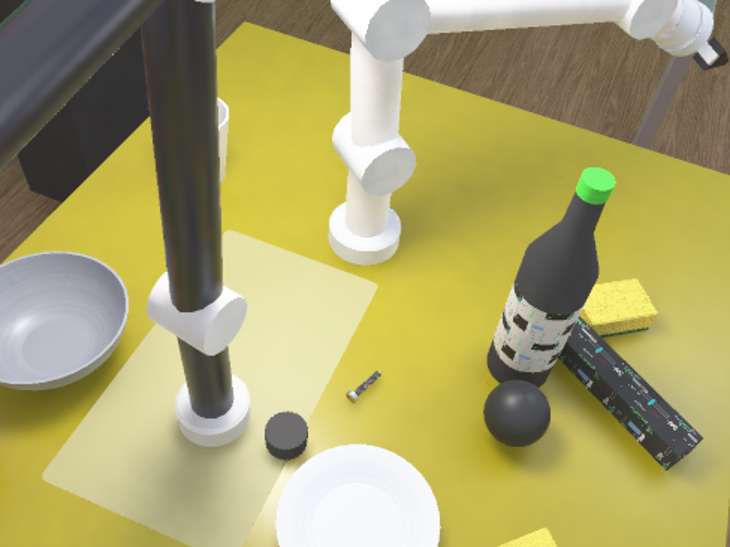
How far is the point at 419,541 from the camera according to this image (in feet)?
2.368

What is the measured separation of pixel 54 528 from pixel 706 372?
2.456 ft

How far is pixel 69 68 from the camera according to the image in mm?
367

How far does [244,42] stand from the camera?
1.259 meters

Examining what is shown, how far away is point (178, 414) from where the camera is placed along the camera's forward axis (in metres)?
0.769

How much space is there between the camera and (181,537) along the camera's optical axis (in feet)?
2.365

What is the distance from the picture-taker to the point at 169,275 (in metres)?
0.609

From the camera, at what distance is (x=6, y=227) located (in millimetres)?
2065

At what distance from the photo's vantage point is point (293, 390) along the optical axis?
0.835 metres

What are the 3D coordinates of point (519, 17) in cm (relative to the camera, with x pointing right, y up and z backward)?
(16.6, 27.4, -79.2)

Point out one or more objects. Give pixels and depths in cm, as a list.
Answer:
- bottle (551, 287): 71.6 cm

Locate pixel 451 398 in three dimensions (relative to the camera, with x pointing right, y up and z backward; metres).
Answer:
(0.099, -0.143, -0.844)
